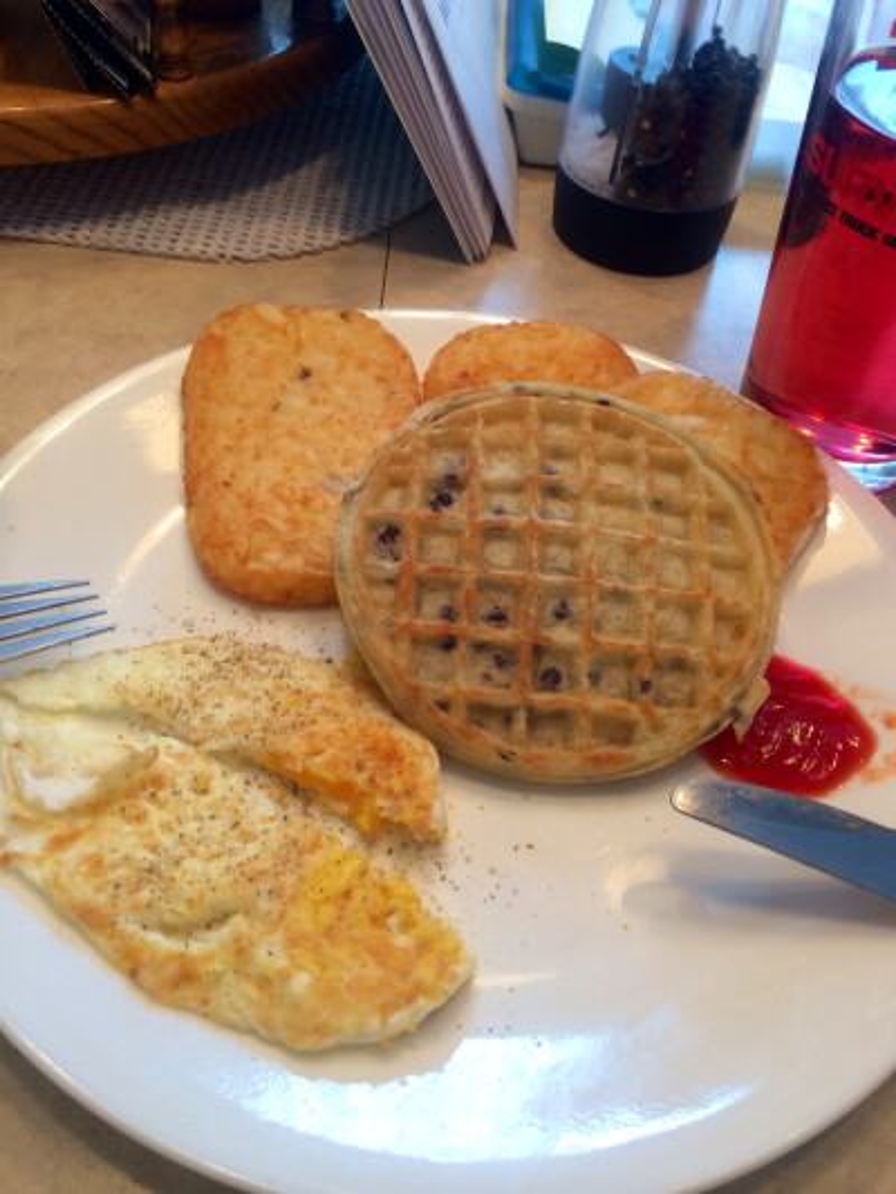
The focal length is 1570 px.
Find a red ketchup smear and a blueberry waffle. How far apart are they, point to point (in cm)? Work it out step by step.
Red ketchup smear: pixel (796, 735), depth ≈ 35.2 cm
Blueberry waffle: pixel (556, 581), depth ≈ 35.4 cm
Gap across the image ≈ 6.4 cm
Depth gap = 35.4 - 35.2 = 0.2 cm
Total distance = √(gap across the image² + depth gap²) = √(6.4² + 0.2²) = 6.4 cm
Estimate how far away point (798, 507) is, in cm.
38.4
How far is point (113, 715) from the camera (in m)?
0.34
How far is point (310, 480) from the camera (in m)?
0.39
